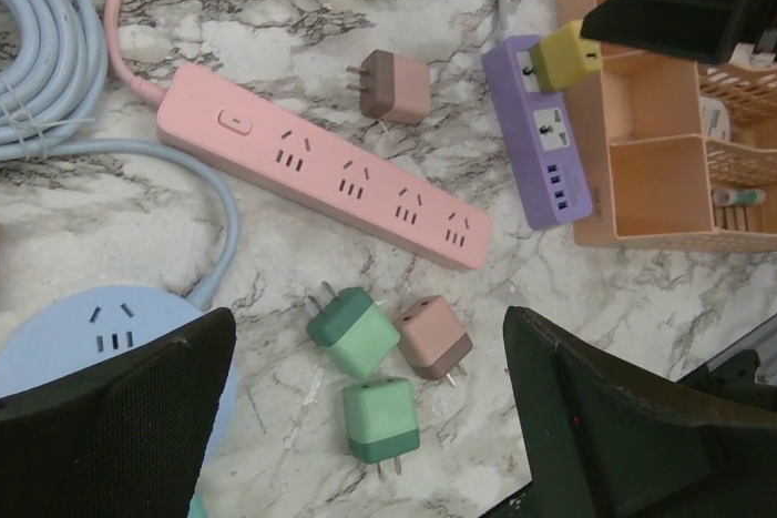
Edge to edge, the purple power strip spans 2.2 in.
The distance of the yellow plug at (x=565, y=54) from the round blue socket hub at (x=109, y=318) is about 13.9 in.
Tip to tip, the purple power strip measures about 6.1 in.
